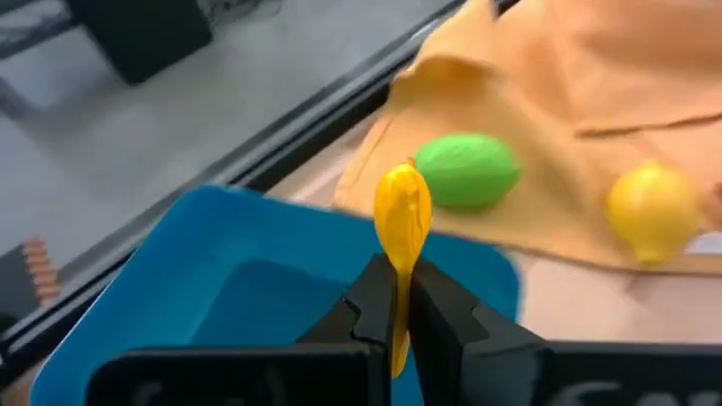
Prompt: What's the depth of the spot at x=618, y=134 in this frame?
Response: 27.2cm.

Prompt: Depth order question: does the spot at x=75, y=203 come after the spot at x=384, y=340 going away from the camera?
Response: Yes.

Prompt: Say the depth of the spot at x=686, y=197.
Response: 19.6cm.

Prompt: In this image, is the spot at x=669, y=61 over 21cm away from the camera?
Response: Yes.

Prompt: What distance separates the spot at x=516, y=199 from the camera?
Response: 25.2cm.

Prompt: Give me the depth of the spot at x=123, y=109.
Response: 207.3cm.

